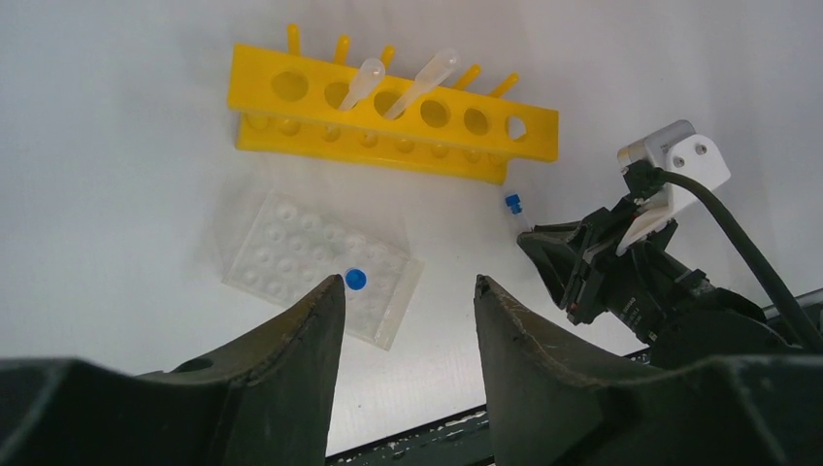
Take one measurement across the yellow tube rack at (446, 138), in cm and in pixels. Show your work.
True span ≈ 22.6 cm
Edges: (230, 82), (557, 126)
Apparent span = √((557 - 230)² + (126 - 82)²) = 330 px
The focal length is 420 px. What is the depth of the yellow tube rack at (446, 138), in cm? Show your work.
Depth = focal length × true span / apparent span = 420 × 22.6 / 330 = 28.8 cm
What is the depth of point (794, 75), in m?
0.532
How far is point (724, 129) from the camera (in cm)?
48.9
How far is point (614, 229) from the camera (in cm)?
27.5
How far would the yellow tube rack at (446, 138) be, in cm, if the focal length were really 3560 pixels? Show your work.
Depth = focal length × true span / apparent span = 3560 × 22.6 / 330 = 243.8 cm
